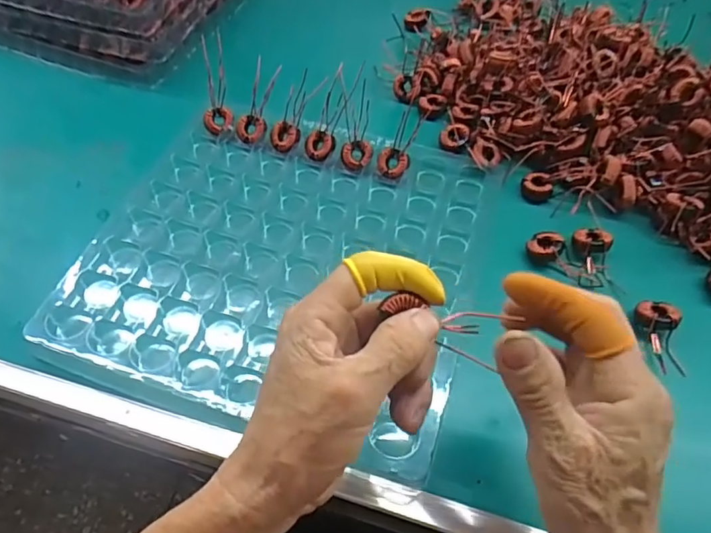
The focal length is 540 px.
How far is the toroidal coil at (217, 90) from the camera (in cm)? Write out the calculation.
Opposite edges: (215, 30), (218, 136)
Real size ≈ 9.9 cm
Size in the image = √((218 - 215)² + (136 - 30)²) = 106 px
Depth = focal length · real size / size in the image = 540 · 9.9 / 106 = 50.4 cm
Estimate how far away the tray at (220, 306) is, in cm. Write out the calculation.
Opposite edges: (25, 324), (435, 454)
Real size ≈ 33.3 cm
Size in the image = √((435 - 25)² + (454 - 324)²) = 430 px
Depth = focal length · real size / size in the image = 540 · 33.3 / 430 = 41.8 cm
